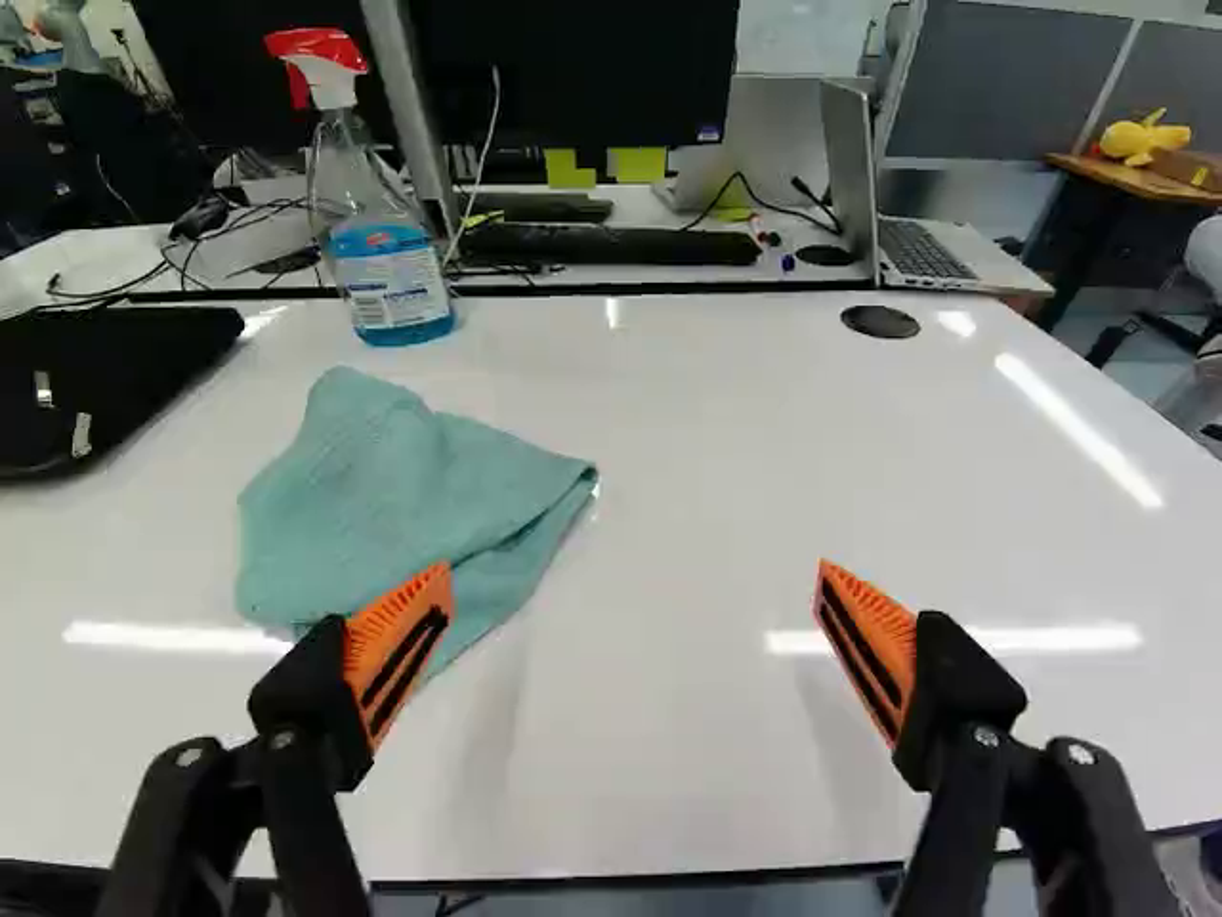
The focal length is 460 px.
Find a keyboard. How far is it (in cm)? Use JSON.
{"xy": [608, 245], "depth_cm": 66.6}
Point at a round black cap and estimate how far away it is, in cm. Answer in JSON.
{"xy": [879, 323], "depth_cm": 54.5}
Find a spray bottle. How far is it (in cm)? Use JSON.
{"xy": [388, 268], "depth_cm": 46.0}
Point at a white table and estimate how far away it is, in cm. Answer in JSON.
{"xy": [705, 459], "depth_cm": 36.0}
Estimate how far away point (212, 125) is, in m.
0.570
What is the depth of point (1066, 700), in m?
0.222
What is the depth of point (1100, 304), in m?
2.306
